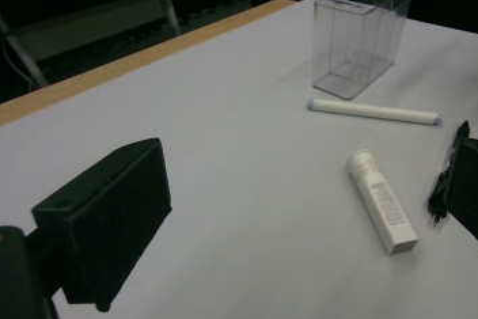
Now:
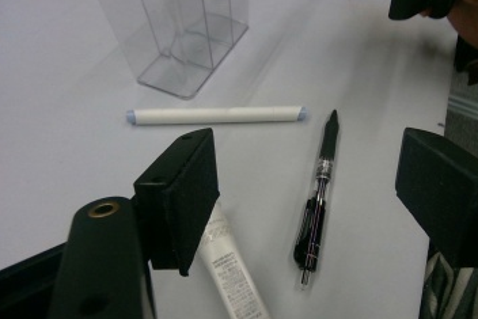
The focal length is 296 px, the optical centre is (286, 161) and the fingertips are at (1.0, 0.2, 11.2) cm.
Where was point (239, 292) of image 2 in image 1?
[389, 206]
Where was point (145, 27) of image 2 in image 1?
[326, 53]
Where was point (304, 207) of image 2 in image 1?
[437, 177]
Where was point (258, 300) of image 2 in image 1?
[403, 214]
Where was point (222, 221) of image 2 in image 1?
[377, 164]
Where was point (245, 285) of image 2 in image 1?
[393, 203]
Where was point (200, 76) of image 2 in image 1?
[358, 88]
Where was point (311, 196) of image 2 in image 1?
[444, 170]
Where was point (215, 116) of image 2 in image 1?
[369, 110]
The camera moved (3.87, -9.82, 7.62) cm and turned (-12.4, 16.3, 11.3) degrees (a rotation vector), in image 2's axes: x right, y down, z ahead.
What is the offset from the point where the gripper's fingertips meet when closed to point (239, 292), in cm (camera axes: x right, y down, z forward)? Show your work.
Match in image 1: (389, 206)
Lens distortion: small
With the camera's turn undone = (389, 206) rotated by (12.4, -16.3, -11.3) degrees = (301, 129)
Shift in y = 129 - 292 = -163 px
Pixels from centre = 129 - 161 = -32 px
Depth = (focal length * move down - pixels from centre * move ahead) / shift = (296 * (-9.82) - (-32) * 7.62) / (-163) = (-2906.72 - (-243.84)) / (-163) = -2662.88 / (-163) = 16.3 cm
Right of the camera = (x - centre x) * depth / focal length = (239 - 286) * 16.3 / 296 = -2.6 cm
Down from the camera = (y - centre y) * depth / focal length = (292 - 161) * 16.3 / 296 = 7.2 cm
Offset = (right, down, depth) - fingertips = (-2.6, 7.2, 16.3) - (1.0, 0.2, 11.2) = (-3.6, 7.0, 5.1) cm
Is that point where the fingertips would close? no
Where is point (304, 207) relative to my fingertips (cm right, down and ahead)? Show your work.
Match in image 1: (437, 177)
Lens distortion: small
With the camera's turn undone = (437, 177) rotated by (12.4, -16.3, -11.3) degrees = (338, 94)
Shift in y = 94 - 207 = -113 px
Pixels from centre = 94 - 161 = -67 px
Depth = (focal length * move down - pixels from centre * move ahead) / shift = (296 * (-9.82) - (-67) * 7.62) / (-113) = (-2906.72 - (-510.54)) / (-113) = -2396.18 / (-113) = 21.2 cm
Right of the camera = (x - centre x) * depth / focal length = (304 - 286) * 21.2 / 296 = 1.3 cm
Down from the camera = (y - centre y) * depth / focal length = (207 - 161) * 21.2 / 296 = 3.3 cm
Offset = (right, down, depth) - fingertips = (1.3, 3.3, 21.2) - (1.0, 0.2, 11.2) = (0.3, 3.1, 10.0) cm
Is that point where the fingertips would close? no
